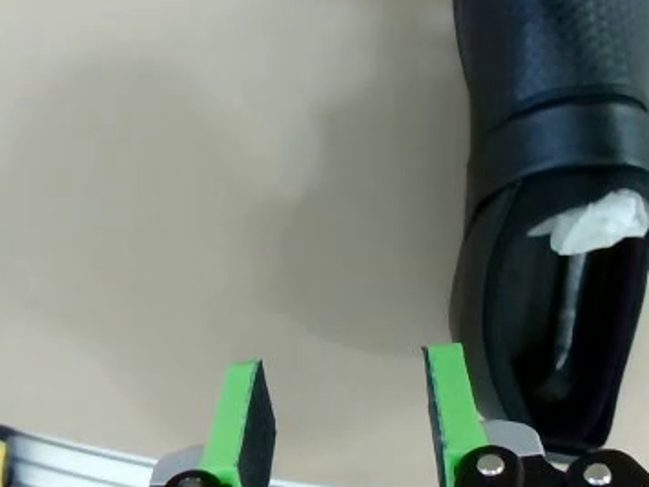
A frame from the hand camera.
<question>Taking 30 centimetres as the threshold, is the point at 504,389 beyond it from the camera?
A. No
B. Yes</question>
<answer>A</answer>
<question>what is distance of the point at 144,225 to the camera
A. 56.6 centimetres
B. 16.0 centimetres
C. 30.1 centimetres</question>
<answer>C</answer>
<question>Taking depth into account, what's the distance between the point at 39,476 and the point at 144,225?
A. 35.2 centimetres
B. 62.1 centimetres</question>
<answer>A</answer>
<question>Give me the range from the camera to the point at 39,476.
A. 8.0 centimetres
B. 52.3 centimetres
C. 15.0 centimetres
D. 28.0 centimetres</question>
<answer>B</answer>
